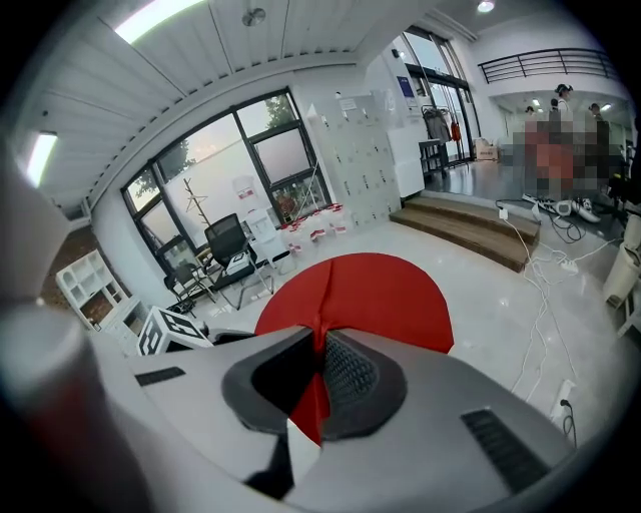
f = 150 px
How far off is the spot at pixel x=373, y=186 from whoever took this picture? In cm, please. ~191.2 cm
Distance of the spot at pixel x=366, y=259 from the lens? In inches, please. ~19.2 in
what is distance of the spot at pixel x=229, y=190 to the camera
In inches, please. ~82.0 in
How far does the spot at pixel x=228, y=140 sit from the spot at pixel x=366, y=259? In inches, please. ~106.5 in
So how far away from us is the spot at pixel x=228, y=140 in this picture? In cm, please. ~179.4 cm
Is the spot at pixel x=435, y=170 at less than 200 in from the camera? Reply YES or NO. YES
